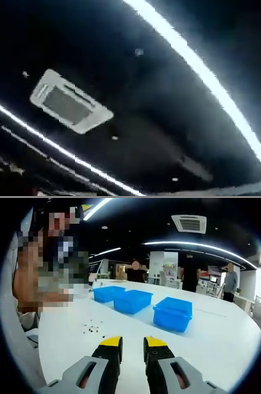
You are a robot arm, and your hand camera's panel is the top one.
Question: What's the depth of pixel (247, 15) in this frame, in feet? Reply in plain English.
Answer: Estimated at 5 ft.

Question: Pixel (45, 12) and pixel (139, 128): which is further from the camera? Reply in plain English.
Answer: That's pixel (139, 128).

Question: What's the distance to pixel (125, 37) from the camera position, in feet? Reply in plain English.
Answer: The depth is 6 ft.

